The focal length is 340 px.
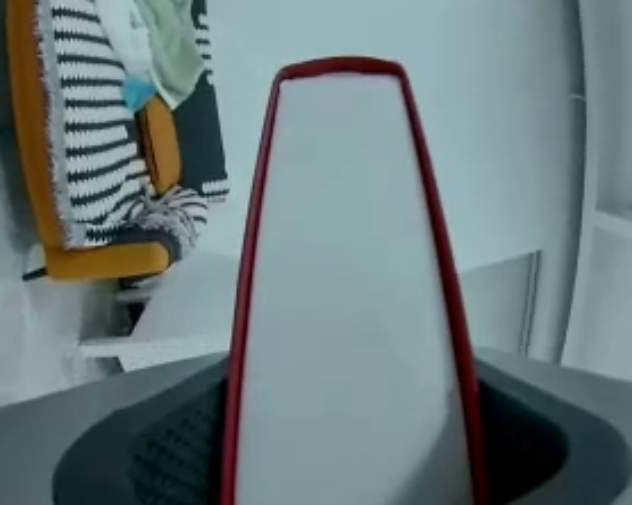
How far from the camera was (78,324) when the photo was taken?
1.29m

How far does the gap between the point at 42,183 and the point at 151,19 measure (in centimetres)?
66.4

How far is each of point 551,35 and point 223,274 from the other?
222.6cm

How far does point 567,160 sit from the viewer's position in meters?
1.74

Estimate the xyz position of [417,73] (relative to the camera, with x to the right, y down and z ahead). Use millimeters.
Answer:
(484, -852, 1462)

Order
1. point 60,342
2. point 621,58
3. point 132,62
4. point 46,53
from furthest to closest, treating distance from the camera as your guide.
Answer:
1. point 621,58
2. point 60,342
3. point 132,62
4. point 46,53

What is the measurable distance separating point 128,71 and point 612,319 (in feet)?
9.32

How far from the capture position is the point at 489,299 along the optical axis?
85.55 inches

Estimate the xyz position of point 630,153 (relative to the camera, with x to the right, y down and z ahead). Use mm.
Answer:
(1781, -495, 1445)

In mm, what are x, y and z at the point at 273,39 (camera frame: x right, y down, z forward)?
(-200, -927, 1333)

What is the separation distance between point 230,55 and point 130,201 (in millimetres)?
783

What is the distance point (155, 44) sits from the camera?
101.4cm

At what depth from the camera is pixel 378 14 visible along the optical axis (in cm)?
133.8

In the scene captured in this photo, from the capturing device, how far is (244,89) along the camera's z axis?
4.589 ft

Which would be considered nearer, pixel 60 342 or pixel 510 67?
pixel 60 342

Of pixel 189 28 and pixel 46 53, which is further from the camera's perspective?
pixel 189 28

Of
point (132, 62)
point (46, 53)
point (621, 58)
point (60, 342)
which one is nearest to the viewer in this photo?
point (46, 53)

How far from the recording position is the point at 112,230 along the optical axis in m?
0.93

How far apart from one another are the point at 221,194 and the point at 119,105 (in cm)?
59.6

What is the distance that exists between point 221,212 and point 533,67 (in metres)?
1.84

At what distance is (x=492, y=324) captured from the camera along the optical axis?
2263mm

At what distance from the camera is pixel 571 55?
1498mm

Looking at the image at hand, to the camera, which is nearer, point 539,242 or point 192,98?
point 192,98
